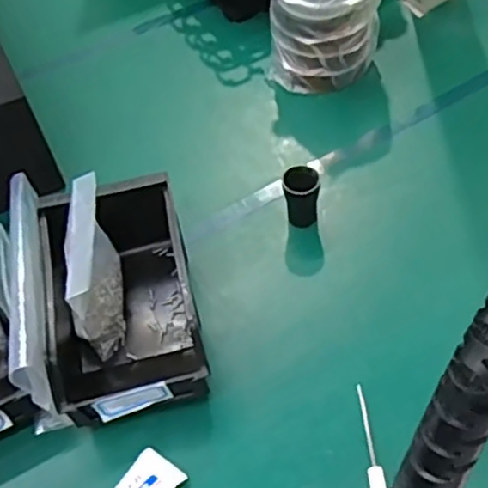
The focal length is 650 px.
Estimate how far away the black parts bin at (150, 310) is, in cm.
50.0
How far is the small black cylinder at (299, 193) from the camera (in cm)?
56.5
